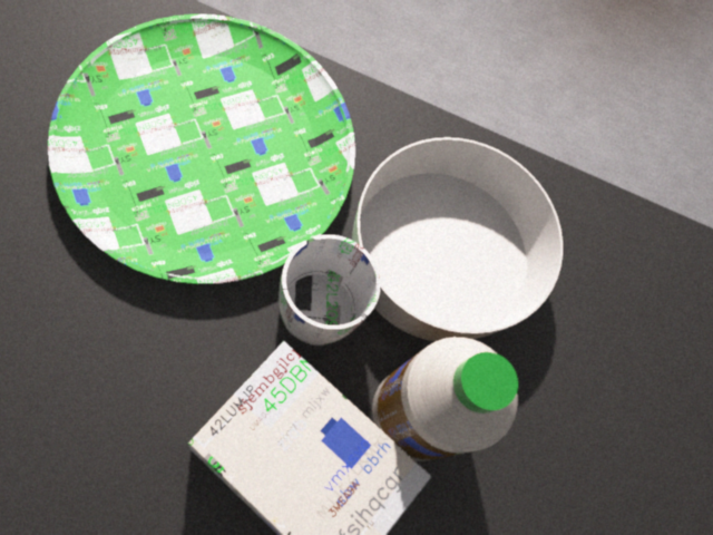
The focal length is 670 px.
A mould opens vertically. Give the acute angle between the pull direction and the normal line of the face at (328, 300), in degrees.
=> 0 deg
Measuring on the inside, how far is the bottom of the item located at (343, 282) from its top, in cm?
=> 6 centimetres
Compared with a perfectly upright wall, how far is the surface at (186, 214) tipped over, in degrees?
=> 90 deg
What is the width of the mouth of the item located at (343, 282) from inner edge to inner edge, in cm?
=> 6 centimetres
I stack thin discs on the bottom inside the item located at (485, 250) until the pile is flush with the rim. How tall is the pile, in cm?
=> 5 centimetres
